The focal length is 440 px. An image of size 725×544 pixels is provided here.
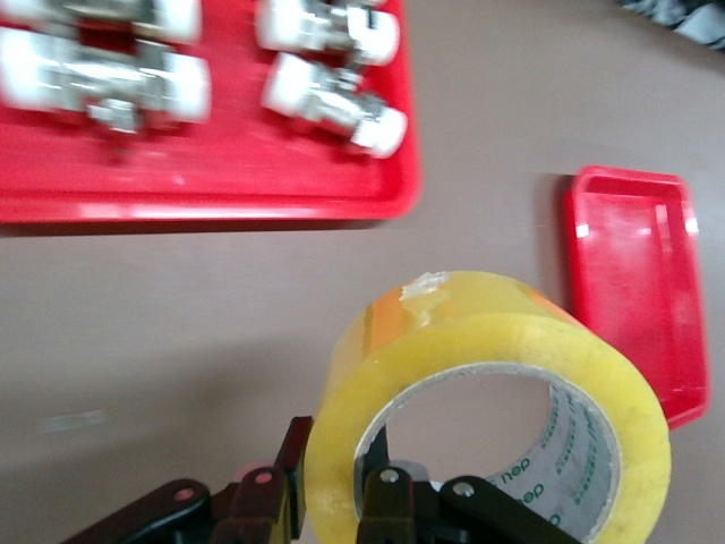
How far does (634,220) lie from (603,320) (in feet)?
0.50

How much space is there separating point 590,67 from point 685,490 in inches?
23.30

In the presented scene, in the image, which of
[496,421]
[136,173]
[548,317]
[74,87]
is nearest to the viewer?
[548,317]

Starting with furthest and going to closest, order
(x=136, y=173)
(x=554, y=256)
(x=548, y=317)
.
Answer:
1. (x=554, y=256)
2. (x=136, y=173)
3. (x=548, y=317)

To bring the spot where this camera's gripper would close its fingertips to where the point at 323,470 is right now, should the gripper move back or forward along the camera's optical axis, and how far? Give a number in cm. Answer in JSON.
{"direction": "back", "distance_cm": 3.7}

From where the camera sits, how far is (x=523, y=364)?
11.8 cm

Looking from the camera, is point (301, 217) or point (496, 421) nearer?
point (301, 217)

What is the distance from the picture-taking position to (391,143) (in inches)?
13.92

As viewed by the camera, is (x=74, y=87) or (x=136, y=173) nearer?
(x=74, y=87)

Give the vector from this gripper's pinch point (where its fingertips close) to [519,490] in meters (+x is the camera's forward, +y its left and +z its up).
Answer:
(0.005, -0.070, -0.021)

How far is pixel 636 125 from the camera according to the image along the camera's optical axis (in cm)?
60.1

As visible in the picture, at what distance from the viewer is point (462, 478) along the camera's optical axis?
112 millimetres

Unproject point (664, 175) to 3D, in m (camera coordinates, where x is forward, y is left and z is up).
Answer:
(0.577, -0.396, 0.135)

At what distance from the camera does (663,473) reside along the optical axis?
128 mm

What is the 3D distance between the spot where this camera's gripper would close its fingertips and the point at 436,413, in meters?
0.26

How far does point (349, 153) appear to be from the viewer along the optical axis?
355 mm

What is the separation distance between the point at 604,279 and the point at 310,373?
39.8cm

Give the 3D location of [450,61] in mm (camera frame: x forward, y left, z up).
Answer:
(435, -84, 214)

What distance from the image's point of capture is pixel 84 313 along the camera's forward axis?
0.27 m

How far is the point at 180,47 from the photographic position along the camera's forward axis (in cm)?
30.3

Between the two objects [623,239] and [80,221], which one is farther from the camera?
[623,239]

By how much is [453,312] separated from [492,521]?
0.05m

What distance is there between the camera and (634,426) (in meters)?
0.12

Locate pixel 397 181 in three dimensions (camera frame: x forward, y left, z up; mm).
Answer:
(375, -26, 81)

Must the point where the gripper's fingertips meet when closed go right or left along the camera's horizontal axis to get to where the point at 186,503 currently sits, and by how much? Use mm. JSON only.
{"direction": "left", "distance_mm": 33}

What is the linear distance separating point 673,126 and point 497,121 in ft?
1.25

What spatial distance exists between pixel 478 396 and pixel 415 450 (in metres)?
0.09
